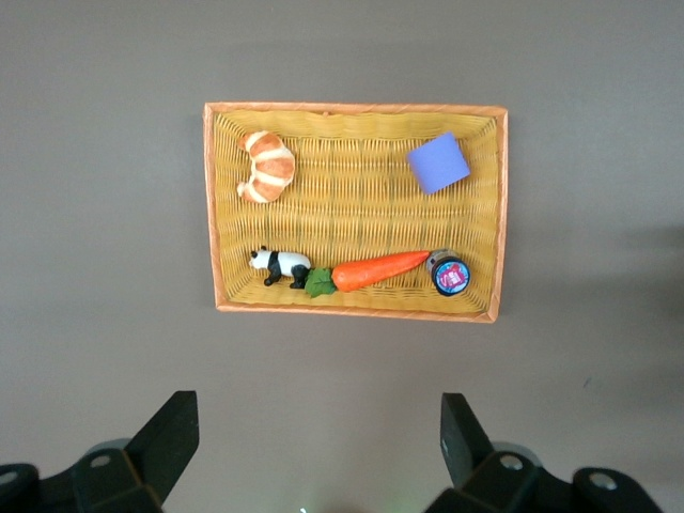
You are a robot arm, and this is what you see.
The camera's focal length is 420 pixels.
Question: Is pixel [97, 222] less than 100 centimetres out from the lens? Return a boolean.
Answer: True

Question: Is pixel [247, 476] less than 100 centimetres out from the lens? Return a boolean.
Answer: True

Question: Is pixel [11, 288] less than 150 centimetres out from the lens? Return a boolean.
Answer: True

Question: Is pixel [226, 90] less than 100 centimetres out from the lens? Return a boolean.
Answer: True

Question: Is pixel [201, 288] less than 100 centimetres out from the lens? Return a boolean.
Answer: True

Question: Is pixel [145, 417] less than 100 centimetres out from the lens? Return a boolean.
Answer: True

